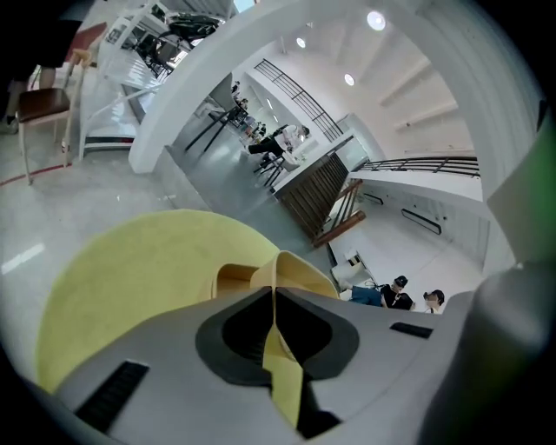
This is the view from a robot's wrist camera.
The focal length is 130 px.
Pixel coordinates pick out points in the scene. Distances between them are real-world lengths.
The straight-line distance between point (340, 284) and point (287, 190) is 6ft.
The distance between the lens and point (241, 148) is 9ft.
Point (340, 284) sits 5ft from the camera.
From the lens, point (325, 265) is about 9ft away.
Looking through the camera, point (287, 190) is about 8ft away.
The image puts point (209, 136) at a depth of 6ft.
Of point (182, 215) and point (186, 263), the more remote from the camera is point (182, 215).
